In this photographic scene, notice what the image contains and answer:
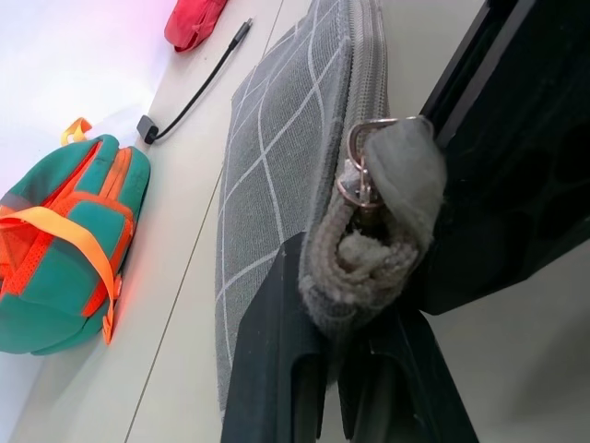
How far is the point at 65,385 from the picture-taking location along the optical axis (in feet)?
1.24

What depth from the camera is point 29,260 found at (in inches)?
11.33

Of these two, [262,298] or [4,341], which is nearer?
[262,298]

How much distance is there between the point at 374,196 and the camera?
2.42 inches

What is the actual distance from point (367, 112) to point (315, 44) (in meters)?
0.06

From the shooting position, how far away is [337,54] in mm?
113

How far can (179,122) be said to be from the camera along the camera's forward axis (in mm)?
447

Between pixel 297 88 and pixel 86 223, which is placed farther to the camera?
pixel 86 223

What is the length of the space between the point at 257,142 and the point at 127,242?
0.844 ft

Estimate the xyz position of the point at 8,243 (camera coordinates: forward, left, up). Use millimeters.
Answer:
(291, 233, -16)

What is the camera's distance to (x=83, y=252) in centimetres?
29.0

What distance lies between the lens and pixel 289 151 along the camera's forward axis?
0.12 m

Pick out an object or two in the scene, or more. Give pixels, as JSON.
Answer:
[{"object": "small metal ring", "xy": [359, 184]}]

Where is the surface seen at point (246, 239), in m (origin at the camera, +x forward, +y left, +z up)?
(0.124, 0.016, -0.006)

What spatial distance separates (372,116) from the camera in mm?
90

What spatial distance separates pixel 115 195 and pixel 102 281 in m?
0.09

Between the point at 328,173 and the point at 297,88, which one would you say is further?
the point at 297,88

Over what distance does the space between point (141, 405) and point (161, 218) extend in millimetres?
177
